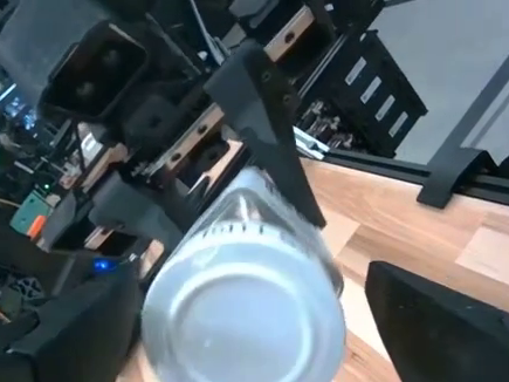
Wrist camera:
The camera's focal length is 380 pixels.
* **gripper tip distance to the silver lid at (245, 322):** 26 mm.
